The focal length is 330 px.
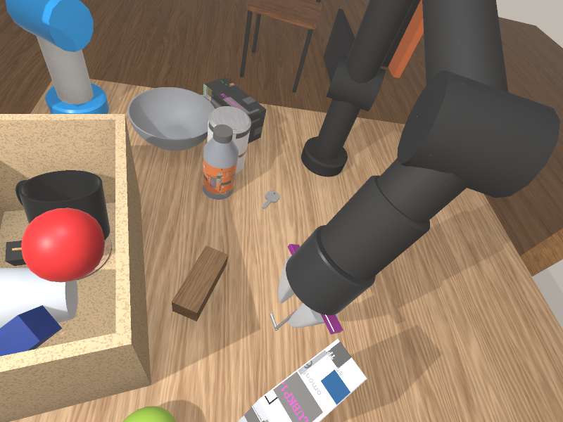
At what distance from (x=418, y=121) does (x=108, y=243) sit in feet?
1.480

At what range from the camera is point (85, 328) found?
41.9 centimetres

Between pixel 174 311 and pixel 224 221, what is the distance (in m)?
0.173

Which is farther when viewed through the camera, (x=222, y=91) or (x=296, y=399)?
(x=222, y=91)

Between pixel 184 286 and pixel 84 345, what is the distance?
0.191 meters

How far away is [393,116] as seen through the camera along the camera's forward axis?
2.399 metres

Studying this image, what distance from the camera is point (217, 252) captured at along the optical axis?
49.3cm

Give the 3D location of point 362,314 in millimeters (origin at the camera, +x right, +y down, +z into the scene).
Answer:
(126, 163, 516)

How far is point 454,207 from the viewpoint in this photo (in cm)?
72.1

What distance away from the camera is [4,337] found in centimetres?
29.9

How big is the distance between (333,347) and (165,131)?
0.554 m

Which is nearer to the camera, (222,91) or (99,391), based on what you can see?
(99,391)

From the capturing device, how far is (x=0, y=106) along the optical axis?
1659mm

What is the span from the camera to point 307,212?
2.040 ft

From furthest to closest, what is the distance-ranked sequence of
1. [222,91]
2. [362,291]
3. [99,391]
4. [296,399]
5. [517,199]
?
[517,199] → [222,91] → [99,391] → [362,291] → [296,399]

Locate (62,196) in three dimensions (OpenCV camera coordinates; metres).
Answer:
(-0.309, -0.020, 0.464)

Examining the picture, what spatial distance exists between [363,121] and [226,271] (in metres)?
0.557

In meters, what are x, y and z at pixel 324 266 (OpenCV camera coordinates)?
(0.039, 0.051, 0.298)

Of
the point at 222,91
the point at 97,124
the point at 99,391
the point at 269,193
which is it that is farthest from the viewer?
the point at 222,91

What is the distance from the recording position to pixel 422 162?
23.9 cm

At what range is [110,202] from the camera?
1.765 ft

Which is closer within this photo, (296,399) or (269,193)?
(296,399)

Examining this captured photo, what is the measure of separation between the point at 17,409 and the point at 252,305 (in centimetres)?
27.8
